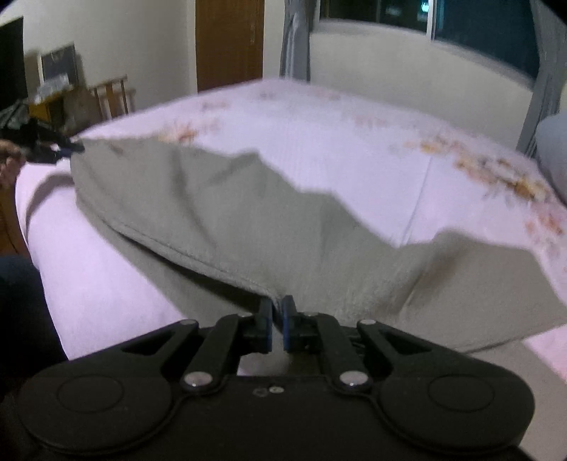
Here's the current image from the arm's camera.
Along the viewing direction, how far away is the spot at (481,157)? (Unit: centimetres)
58 centimetres
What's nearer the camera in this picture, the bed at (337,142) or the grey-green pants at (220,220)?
The grey-green pants
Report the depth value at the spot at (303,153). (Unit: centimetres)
47 centimetres
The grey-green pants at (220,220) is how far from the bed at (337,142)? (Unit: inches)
15 inches
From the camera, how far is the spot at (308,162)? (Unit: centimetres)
44 centimetres
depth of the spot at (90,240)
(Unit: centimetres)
26 centimetres
